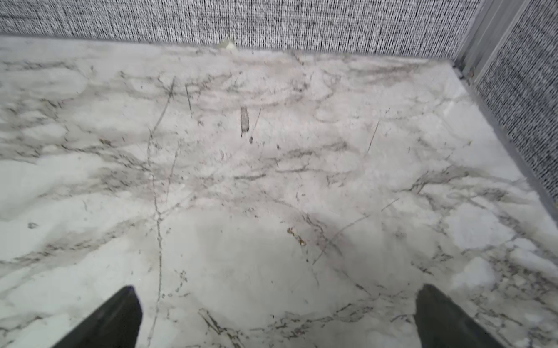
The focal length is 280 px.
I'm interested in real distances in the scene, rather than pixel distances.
Q1. How much is the distance from point 397,198 to point 277,323? Roughly is fine.
A1. 15cm

Q2. Point 540,261 from point 358,273, distance? Roughly is fine.
A2. 15cm

Q3. For my depth test, please say which of point 358,273 and point 397,198 is the farther object.
A3. point 397,198

Q4. If I drew a straight line from point 293,21 to point 319,327, how long would it be? Roughly is fine.
A4. 39cm

Q5. At what distance from the camera does point 319,327 appear? Roughly is fine.
A5. 20cm

Q6. how far behind point 277,323, depth-wise, is point 293,21? Roughly is fine.
A6. 22cm

Q7. Along the viewing direction, how far away is point 443,175? Roughly is fine.
A7. 28cm

Q8. In this picture, how far from the camera is point 540,261? Roughly is fine.
A8. 23cm

